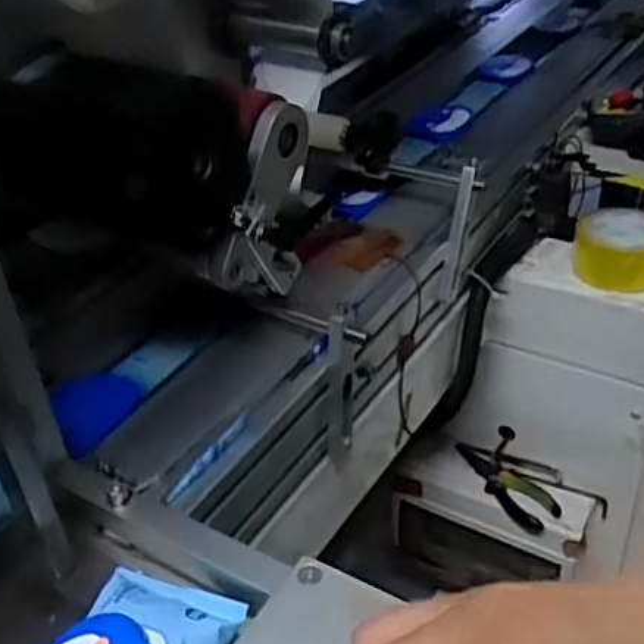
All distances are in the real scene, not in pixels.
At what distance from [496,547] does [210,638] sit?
0.668m

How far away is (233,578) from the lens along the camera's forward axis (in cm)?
45.6

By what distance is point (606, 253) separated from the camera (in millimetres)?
867

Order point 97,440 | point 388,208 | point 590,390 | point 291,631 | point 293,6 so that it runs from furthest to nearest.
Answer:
point 590,390 → point 388,208 → point 293,6 → point 97,440 → point 291,631

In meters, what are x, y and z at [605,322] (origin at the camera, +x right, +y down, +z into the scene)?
(0.293, 0.001, 0.863)

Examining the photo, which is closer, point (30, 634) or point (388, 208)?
point (30, 634)

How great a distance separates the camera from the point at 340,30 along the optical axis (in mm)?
661

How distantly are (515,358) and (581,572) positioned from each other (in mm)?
303

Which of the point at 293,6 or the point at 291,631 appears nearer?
the point at 291,631

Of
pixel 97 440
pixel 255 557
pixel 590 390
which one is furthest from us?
pixel 590 390

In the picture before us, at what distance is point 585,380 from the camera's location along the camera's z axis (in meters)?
0.922

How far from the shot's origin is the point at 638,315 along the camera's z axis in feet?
2.752

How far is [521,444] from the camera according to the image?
1025mm

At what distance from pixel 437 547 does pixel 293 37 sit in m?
0.702

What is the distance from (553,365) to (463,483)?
19.6 cm

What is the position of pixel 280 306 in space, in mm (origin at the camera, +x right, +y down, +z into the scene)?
(-33, -12, 667)

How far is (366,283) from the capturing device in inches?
28.80

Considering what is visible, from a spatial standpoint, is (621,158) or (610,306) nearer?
(610,306)

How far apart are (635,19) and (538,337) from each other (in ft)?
2.118

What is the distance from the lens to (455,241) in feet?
2.657

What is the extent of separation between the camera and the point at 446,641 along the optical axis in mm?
244

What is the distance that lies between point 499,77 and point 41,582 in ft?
2.828

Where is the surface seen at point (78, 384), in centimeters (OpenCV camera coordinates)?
(-17.8, 4.6, 61.2)
